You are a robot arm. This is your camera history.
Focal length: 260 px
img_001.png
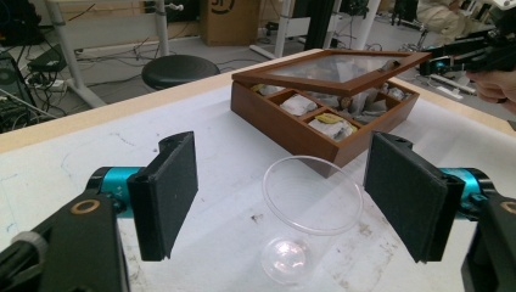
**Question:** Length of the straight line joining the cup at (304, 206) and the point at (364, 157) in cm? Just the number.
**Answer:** 19.3

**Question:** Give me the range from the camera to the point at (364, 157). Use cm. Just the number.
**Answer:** 37.3

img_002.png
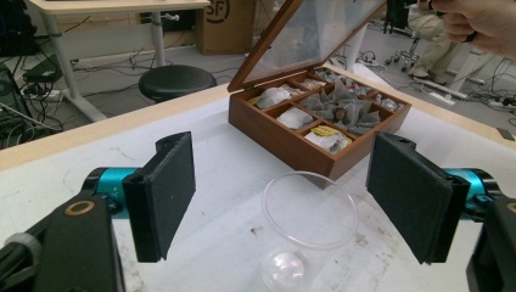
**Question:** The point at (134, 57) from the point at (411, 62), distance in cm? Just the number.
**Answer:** 294.2

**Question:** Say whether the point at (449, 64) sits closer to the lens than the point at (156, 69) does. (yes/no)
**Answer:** no

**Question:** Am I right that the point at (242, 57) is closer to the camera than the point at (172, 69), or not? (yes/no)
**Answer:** no

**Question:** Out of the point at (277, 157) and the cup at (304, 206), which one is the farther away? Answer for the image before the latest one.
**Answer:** point at (277, 157)

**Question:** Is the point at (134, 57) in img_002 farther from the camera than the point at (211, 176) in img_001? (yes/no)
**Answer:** yes

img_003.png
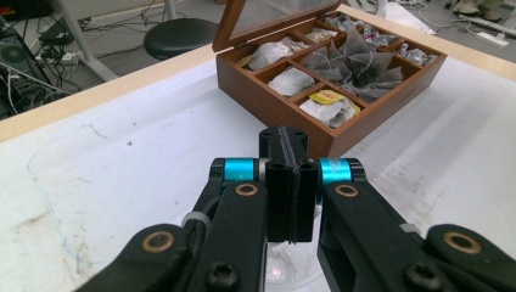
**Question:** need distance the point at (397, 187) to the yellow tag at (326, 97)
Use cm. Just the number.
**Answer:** 11.8

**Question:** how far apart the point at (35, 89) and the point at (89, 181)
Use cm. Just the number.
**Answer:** 140.6

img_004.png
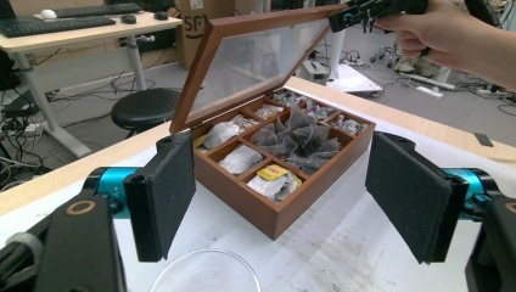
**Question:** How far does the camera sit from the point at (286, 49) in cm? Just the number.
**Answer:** 38.4

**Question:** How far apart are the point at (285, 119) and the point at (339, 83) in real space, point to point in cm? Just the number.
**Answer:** 195.6

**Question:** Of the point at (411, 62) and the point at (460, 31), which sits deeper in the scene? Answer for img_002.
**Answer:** point at (411, 62)

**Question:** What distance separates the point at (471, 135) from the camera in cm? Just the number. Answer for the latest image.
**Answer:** 54.4

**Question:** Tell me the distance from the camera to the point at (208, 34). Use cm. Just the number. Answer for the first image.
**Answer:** 251.8

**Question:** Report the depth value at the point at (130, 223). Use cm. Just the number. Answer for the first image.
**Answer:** 25.0

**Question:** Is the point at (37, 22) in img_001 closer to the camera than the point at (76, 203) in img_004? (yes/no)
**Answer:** no

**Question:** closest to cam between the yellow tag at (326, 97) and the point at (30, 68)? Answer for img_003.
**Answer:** yellow tag at (326, 97)

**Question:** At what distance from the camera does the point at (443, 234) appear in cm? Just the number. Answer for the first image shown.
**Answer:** 7.2

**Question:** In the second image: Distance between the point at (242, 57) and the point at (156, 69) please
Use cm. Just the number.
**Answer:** 166.3

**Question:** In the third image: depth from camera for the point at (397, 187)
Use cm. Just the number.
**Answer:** 27.1

